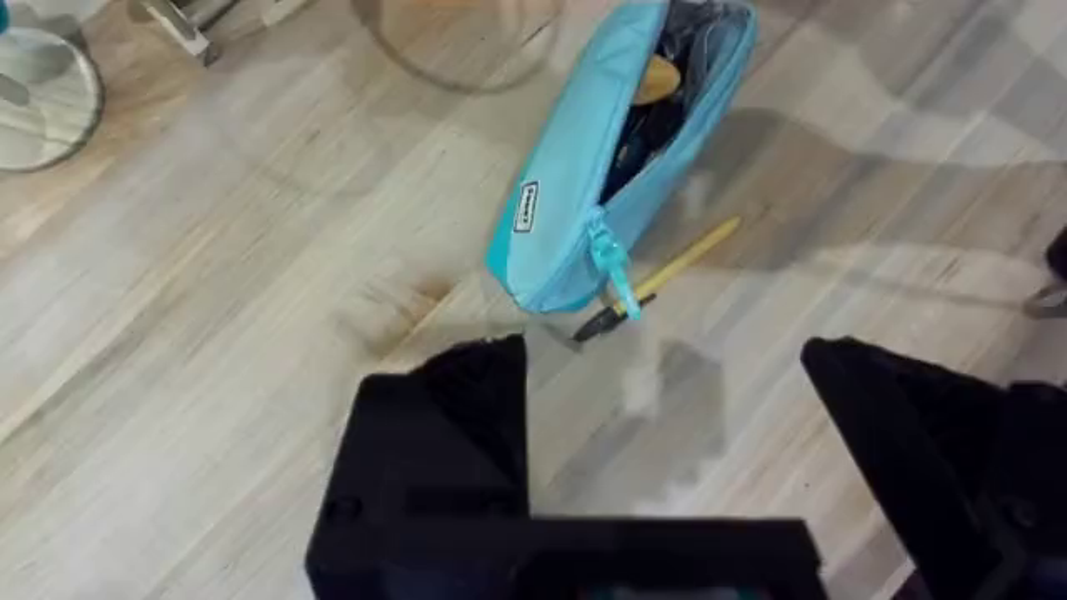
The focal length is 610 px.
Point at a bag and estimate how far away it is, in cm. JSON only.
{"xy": [606, 210], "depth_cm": 33.1}
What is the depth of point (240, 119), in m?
0.425
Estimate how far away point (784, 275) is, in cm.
43.3
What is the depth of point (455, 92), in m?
0.436
